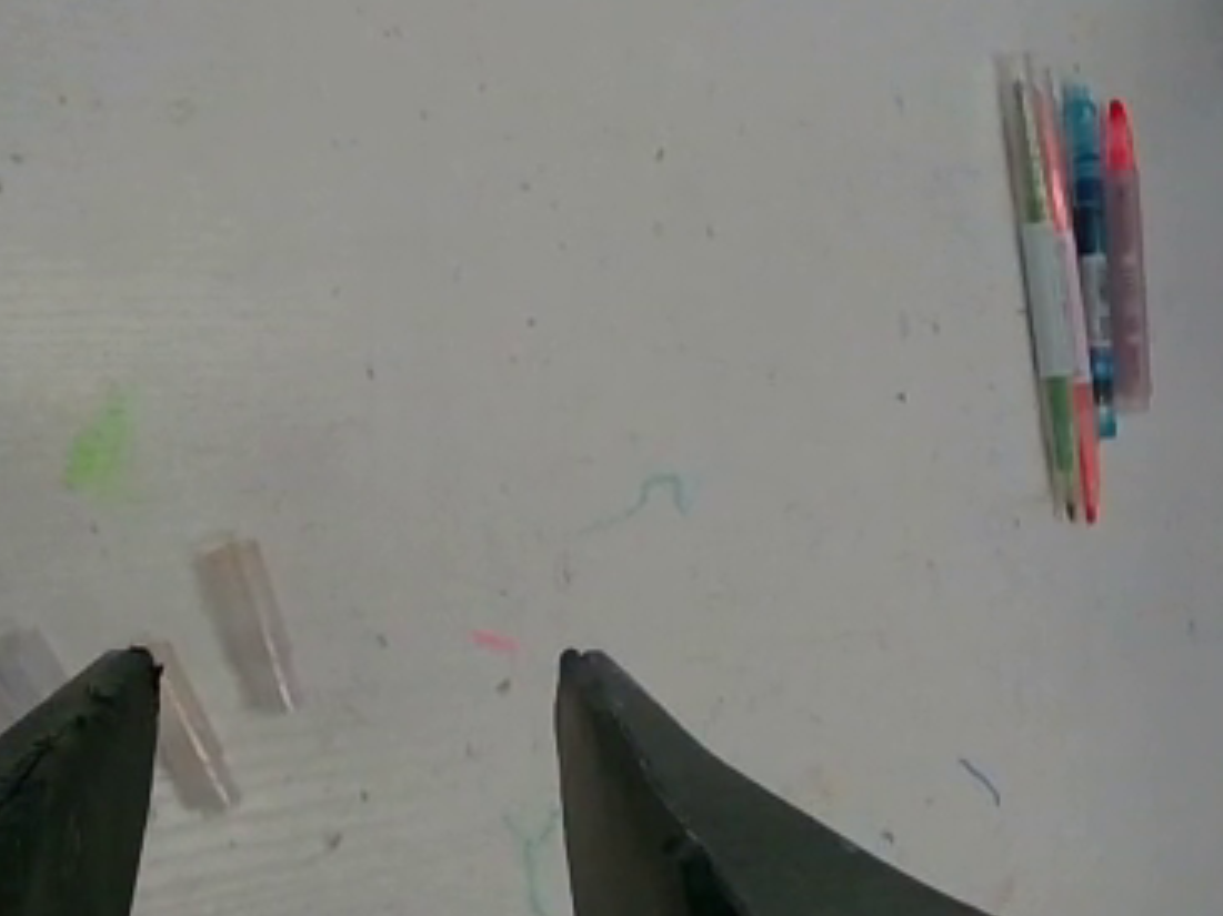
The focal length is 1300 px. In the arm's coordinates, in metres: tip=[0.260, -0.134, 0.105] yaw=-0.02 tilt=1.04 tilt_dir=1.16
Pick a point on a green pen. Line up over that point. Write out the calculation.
Green pen: pixel (1018, 94)
Where the gripper would land: (80, 624)
Gap right in the picture: about 0.293 m
Gap up in the picture: about 0.157 m
Picture right, in the arm's axes = (cos(yaw), sin(yaw)) = (cos(-0.02), sin(-0.02)) = (1.000, -0.020)
Picture up, in the arm's axes = (-sin(yaw), cos(yaw)) = (0.020, 1.000)
Move = gap right * picture right + gap up * picture up = 0.293 * (1.000, -0.020) + 0.157 * (0.020, 1.000) = (0.296, 0.151) m
New position = tip + move = (0.260, -0.134) + (0.296, 0.151) = (0.556, 0.017) m
Distance to move = sqrt(0.296^2 + 0.151^2) = 0.332 m
Lined up before moving (within 0.02 m)? 0.332 >= 0.02, so no
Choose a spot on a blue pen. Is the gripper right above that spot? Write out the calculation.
Blue pen: pixel (1084, 121)
Where the gripper would land: (80, 624)
Gap right in the picture: about 0.326 m
Gap up in the picture: about 0.155 m
Picture right, in the arm's axes = (cos(yaw), sin(yaw)) = (cos(-0.02), sin(-0.02)) = (1.000, -0.020)
Picture up, in the arm's axes = (-sin(yaw), cos(yaw)) = (0.020, 1.000)
Move = gap right * picture right + gap up * picture up = 0.326 * (1.000, -0.020) + 0.155 * (0.020, 1.000) = (0.329, 0.148) m
New position = tip + move = (0.260, -0.134) + (0.329, 0.148) = (0.589, 0.014) m
Distance to move = sqrt(0.329^2 + 0.148^2) = 0.361 m
Lined up (within 0.02 m)? 0.361 >= 0.02, so no
